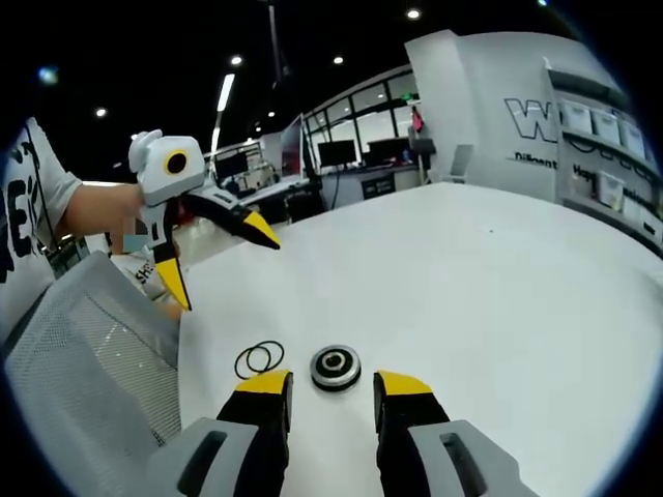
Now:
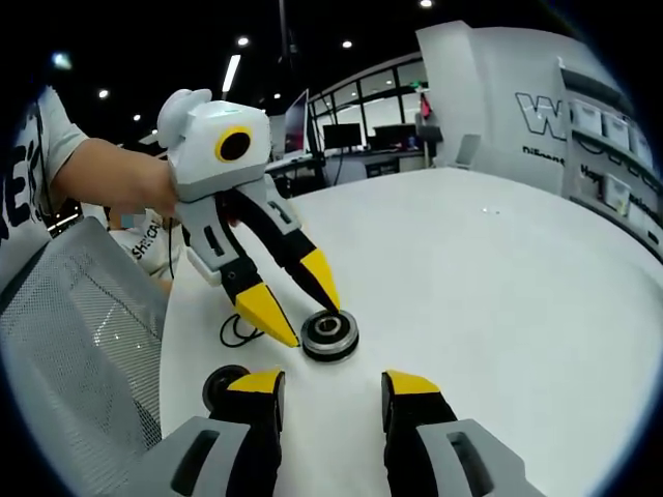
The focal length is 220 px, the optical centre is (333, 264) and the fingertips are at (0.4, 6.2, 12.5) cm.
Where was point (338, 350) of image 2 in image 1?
[343, 383]
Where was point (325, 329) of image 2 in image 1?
[331, 364]
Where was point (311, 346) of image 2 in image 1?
[319, 379]
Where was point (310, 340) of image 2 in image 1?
[318, 373]
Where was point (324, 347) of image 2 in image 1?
[331, 380]
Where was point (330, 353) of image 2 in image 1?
[336, 385]
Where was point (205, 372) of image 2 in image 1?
[221, 399]
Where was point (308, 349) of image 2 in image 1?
[316, 381]
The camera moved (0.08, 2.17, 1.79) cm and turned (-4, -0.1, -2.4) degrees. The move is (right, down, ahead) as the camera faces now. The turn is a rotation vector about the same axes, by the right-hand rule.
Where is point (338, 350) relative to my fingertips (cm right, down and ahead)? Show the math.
In image 1: (343, 383)
Lens distortion: too large to triangulate
Depth ≈ 14.1 cm
Right of the camera ≈ 0.3 cm
Down from the camera ≈ 5.8 cm
Offset = (right, down, depth) - fingertips = (0.3, 5.8, 14.1) - (0.4, 6.2, 12.5) = (-0.1, -0.4, 1.6) cm
Would the fingertips close on that exact spot? no
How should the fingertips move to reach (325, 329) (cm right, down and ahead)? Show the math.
In image 1: (331, 364)
Lens distortion: too large to triangulate
Depth ≈ 15.4 cm
Right of the camera ≈ -0.6 cm
Down from the camera ≈ 4.7 cm
Offset = (right, down, depth) - fingertips = (-0.6, 4.7, 15.4) - (0.4, 6.2, 12.5) = (-1.0, -1.5, 2.9) cm
Would the fingertips close on that exact spot? no
